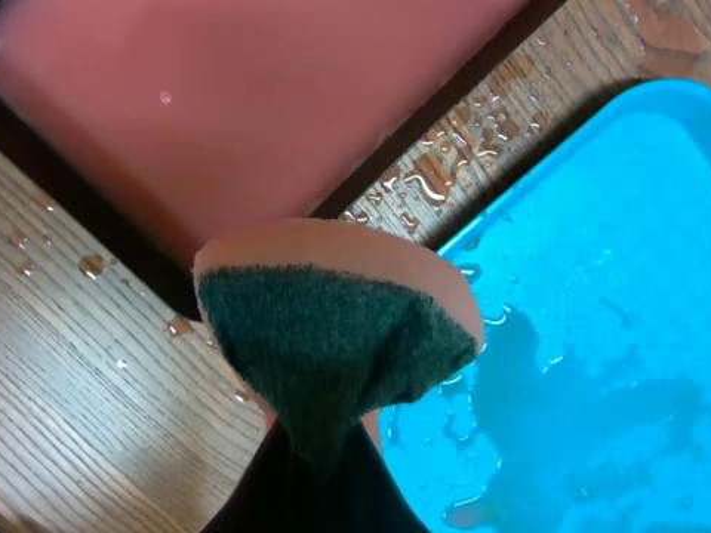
### Check whether the distance from the camera to the spot at pixel 131,419 is below 530mm.
Yep

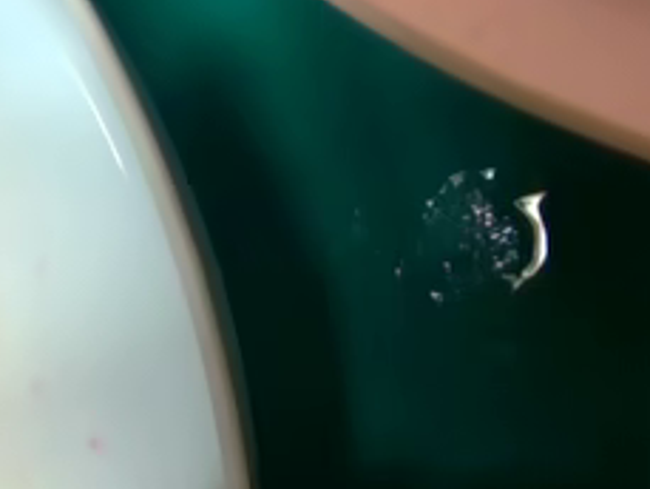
### Check whether the distance from the camera to the spot at pixel 154,390 is below 170mm.
Yep

